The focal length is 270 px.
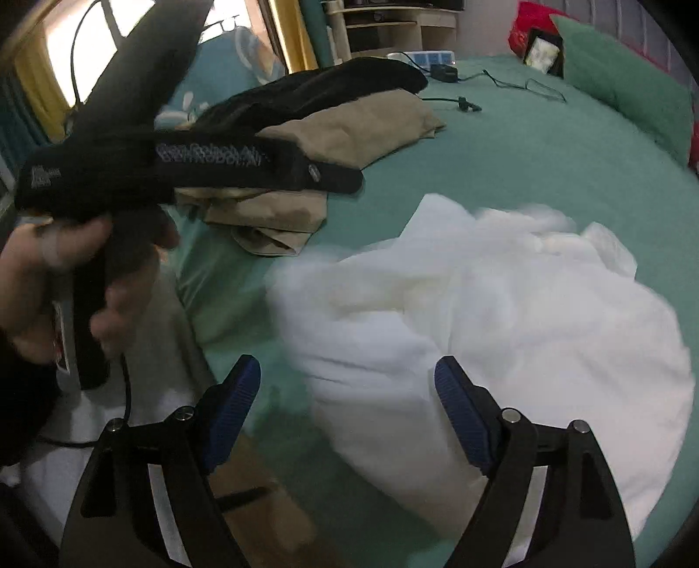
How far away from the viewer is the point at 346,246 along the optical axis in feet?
0.720

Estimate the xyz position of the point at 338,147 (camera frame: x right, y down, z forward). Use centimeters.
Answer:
(-1.0, -14.8, 25.2)

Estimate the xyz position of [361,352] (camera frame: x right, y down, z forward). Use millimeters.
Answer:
(6, 30, 128)

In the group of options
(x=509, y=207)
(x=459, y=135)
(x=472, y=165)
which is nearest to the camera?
(x=509, y=207)

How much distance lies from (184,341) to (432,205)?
0.797 ft

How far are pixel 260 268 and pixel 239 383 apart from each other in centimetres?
14.4

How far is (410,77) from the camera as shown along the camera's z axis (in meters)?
0.277

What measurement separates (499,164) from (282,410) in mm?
332

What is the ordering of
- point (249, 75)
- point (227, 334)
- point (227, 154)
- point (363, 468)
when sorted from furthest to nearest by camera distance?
1. point (249, 75)
2. point (227, 334)
3. point (363, 468)
4. point (227, 154)

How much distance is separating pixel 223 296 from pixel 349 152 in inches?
7.61

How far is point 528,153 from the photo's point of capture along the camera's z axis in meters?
0.266

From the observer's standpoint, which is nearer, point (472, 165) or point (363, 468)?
point (363, 468)

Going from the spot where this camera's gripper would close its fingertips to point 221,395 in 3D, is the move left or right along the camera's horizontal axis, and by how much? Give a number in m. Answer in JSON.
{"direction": "left", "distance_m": 0.046}

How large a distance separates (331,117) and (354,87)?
0.216 ft

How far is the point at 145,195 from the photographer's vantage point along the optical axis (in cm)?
7.0

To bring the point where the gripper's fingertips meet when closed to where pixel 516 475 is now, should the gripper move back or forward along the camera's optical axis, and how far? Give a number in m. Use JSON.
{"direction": "back", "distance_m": 0.083}

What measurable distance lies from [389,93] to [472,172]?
5.70 inches

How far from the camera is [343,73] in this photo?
0.855 feet

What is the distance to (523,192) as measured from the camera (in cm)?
22.6

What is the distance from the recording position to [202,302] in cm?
21.0

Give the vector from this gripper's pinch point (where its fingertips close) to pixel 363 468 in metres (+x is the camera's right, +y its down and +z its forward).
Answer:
(0.007, 0.057, -0.010)

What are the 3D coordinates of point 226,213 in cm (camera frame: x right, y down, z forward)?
(-11.3, -7.2, 22.4)

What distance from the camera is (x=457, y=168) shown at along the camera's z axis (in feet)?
0.849

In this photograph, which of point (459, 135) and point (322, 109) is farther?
point (459, 135)

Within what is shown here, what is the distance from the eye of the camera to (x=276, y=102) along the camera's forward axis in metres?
0.251

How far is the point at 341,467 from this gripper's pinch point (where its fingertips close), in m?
0.066

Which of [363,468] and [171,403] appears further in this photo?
[171,403]
